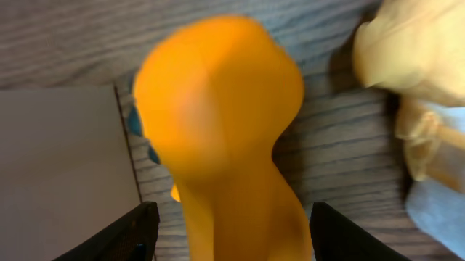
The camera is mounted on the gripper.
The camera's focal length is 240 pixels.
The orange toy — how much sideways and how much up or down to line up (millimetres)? Before approaching the orange toy, the arm must first move 4 mm left and 50 mm up.
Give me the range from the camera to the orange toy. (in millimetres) The orange toy sits 78 mm from the camera.
